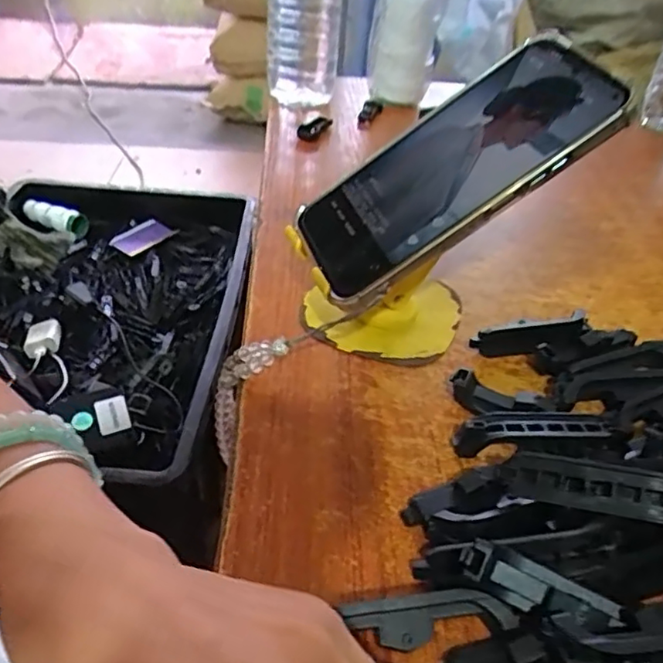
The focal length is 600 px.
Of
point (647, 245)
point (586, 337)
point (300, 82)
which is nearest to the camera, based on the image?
point (586, 337)

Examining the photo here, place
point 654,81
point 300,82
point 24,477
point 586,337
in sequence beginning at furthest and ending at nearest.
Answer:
point 654,81 → point 300,82 → point 586,337 → point 24,477

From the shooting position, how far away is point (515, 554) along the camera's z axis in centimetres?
22.1

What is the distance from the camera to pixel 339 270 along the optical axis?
0.306 metres

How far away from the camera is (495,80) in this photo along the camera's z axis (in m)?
0.320

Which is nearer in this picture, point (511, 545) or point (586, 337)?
point (511, 545)

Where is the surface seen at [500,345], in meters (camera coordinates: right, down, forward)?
(0.095, 0.008, 0.340)

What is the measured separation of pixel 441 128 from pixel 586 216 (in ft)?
0.662

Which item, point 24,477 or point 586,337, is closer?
point 24,477

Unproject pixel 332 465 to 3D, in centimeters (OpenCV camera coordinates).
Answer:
(0.1, 6.2, 27.7)

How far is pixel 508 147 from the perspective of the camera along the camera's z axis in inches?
11.53

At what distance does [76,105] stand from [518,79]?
7.021ft

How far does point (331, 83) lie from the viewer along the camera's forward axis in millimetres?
601

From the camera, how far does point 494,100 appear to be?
307 millimetres

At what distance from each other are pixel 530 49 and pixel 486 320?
0.151 m

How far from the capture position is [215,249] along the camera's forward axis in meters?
1.021

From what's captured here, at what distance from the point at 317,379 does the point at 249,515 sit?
3.40 inches

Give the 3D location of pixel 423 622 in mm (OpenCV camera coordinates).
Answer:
(33, 105, 217)

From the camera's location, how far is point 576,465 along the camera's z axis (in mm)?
241

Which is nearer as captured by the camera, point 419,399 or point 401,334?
point 419,399

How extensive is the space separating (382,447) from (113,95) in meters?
2.184

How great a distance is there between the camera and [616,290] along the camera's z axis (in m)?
0.404

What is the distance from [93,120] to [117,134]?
132mm
